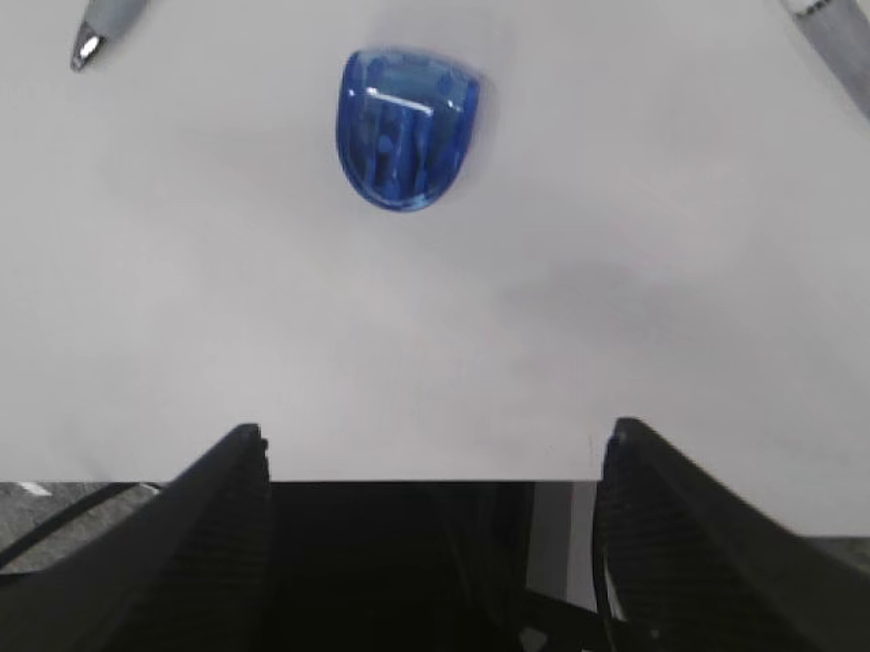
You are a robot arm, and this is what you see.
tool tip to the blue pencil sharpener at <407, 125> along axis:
8.5 cm
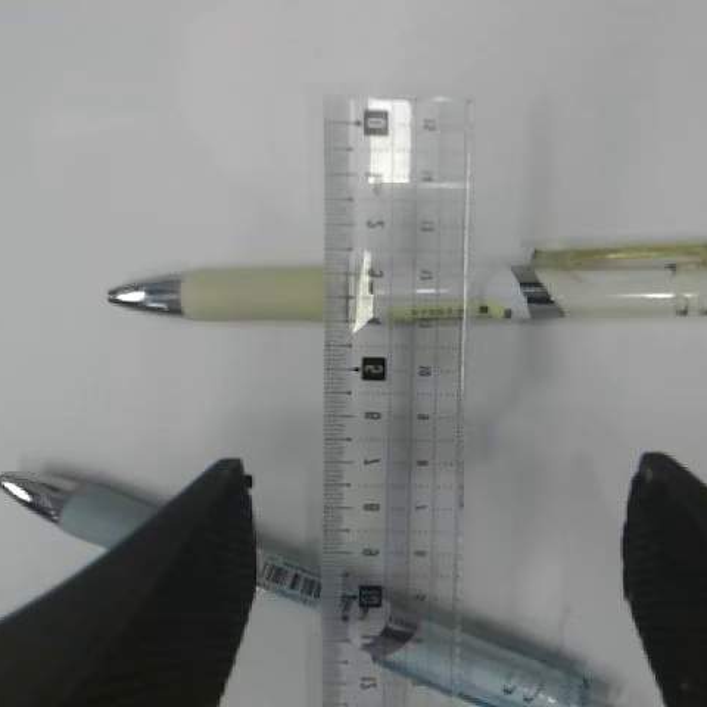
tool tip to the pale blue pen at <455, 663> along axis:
1.8 cm
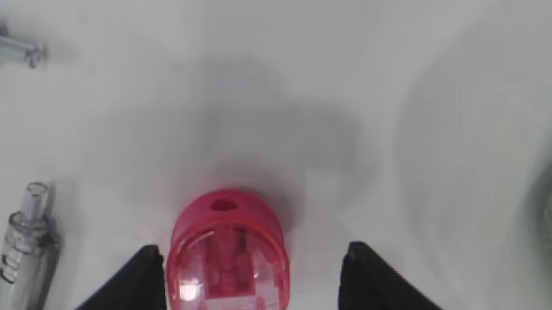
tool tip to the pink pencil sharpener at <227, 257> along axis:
1.0 cm
